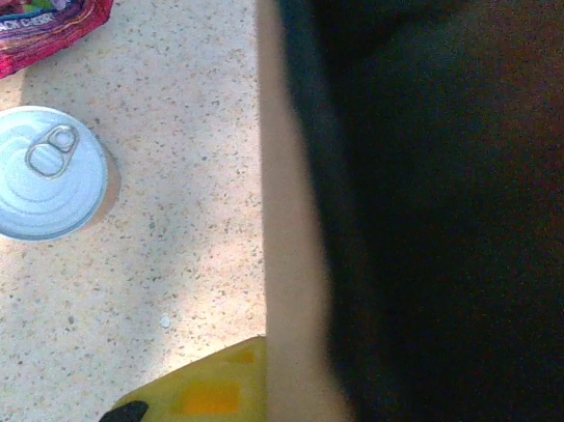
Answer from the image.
How far does the magenta snack bag near column 15, row 24 sit from the spot at pixel column 50, row 48 in cm? A rough figure will do. Spell it out.
Two centimetres

Where along the depth axis is the silver pull-tab can near column 33, row 172, counting from the camera in cm? A rough figure will do. Spell it out.
Twenty-two centimetres

farther from camera: the spot at pixel column 208, row 274 or the magenta snack bag near column 15, row 24?
The spot at pixel column 208, row 274

Estimate depth: the spot at pixel column 23, row 144. In cm, please. A rough figure will do. Spell it out.
Twenty-two centimetres

Please report the distance between the lens and the spot at pixel column 110, row 212. In cm, please. A rough figure will do. Spell it out.
Twenty-nine centimetres

